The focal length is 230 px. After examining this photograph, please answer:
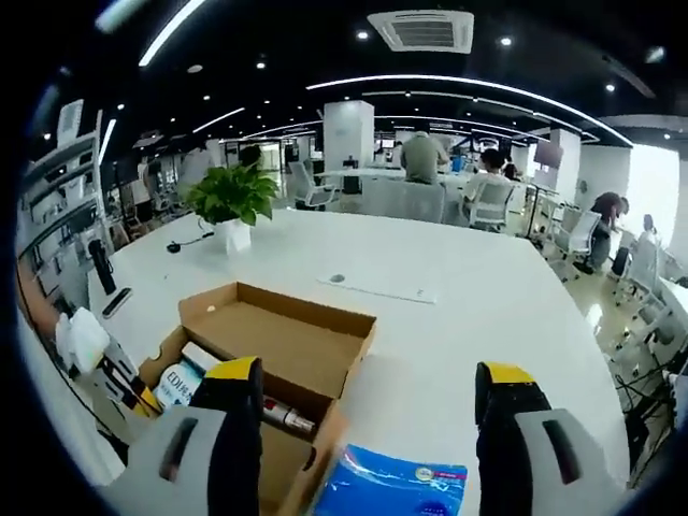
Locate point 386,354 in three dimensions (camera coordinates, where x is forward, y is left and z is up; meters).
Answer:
(0.369, -0.046, -0.158)

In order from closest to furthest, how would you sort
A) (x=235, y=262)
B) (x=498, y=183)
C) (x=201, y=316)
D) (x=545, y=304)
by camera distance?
(x=201, y=316), (x=545, y=304), (x=235, y=262), (x=498, y=183)

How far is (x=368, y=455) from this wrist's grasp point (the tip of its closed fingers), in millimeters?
148

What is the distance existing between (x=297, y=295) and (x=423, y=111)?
243.19 inches

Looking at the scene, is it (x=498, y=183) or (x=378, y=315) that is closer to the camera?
(x=378, y=315)

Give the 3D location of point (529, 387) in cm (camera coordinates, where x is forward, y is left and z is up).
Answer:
(6.6, -7.3, -5.4)

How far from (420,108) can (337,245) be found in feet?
19.373

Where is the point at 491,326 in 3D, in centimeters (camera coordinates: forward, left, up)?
(40.8, -27.9, -13.4)

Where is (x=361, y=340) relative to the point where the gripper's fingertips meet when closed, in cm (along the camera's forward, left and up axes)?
(21.8, 0.8, -6.7)

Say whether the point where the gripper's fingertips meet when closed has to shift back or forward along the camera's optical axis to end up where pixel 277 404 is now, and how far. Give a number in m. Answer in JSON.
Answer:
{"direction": "forward", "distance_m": 0.116}

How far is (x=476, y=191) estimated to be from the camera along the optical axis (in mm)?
2028

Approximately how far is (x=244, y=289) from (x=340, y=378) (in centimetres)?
28.2

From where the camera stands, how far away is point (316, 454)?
0.154 m

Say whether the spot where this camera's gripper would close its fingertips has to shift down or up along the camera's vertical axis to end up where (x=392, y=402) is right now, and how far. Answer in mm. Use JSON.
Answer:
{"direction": "down", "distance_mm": 148}

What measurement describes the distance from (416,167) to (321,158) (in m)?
3.662

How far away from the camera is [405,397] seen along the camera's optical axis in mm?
290

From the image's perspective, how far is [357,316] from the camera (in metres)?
0.352

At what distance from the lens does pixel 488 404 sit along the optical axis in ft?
0.227

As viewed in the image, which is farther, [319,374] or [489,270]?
[489,270]

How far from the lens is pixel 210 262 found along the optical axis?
27.06 inches

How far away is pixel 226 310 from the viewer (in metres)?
0.369

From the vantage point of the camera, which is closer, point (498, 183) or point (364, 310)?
point (364, 310)

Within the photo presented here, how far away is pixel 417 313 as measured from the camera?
463mm

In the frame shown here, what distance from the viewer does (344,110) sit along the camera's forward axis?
14.786 feet

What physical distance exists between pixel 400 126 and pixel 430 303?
598.3cm

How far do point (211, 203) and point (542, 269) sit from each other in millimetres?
1124

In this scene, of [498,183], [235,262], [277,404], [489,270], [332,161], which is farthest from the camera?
[332,161]
